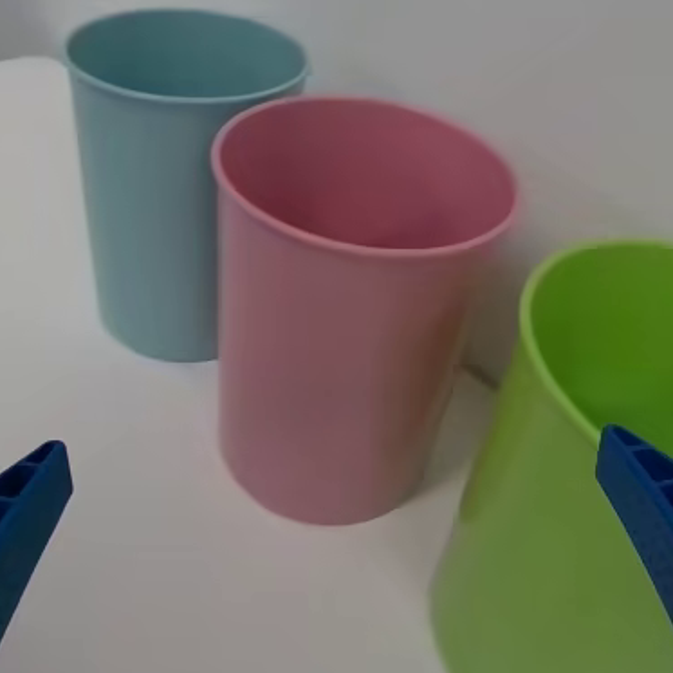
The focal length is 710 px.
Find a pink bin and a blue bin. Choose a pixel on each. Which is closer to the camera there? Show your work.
Pink bin: pixel (347, 340), depth ~ 34.9 cm
Blue bin: pixel (174, 195), depth ~ 45.7 cm
Comparison: 34.9 < 45.7
Closer: pink bin
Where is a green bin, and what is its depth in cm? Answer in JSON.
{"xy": [574, 610], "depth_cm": 28.4}
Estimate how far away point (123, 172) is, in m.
0.451
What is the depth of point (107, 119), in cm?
43.2
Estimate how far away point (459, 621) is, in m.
0.364
